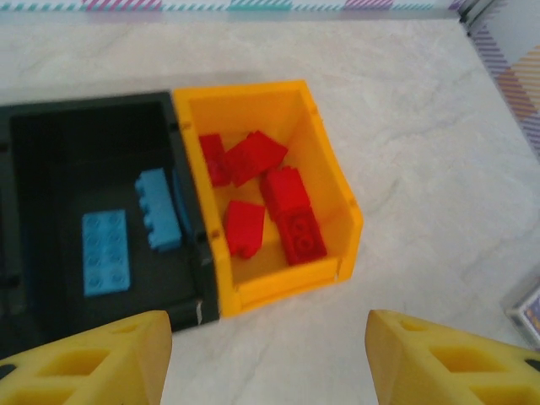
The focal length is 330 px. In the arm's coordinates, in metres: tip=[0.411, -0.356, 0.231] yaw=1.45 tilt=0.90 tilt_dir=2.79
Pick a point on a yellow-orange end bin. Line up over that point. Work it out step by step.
Yellow-orange end bin: pixel (333, 194)
Where the gripper would land: (199, 342)
Gap right in the picture ≈ 0.097 m
Gap up in the picture ≈ 0.114 m
Picture right, in the arm's axes = (cos(yaw), sin(yaw)) = (cos(1.45), sin(1.45)) = (0.121, 0.993)
Picture up, in the arm's axes = (-sin(yaw), cos(yaw)) = (-0.993, 0.121)
Move = gap right × picture right + gap up × picture up = 0.097 × (0.121, 0.993) + 0.114 × (-0.993, 0.121) = (-0.101, 0.110) m
Target = tip + move = (0.411, -0.356) + (-0.101, 0.110) = (0.310, -0.246) m
Distance to move = √((-0.101)² + 0.110²) = 0.149 m
Lined up already (within 0.02 m)? 0.149 ≥ 0.02, so no
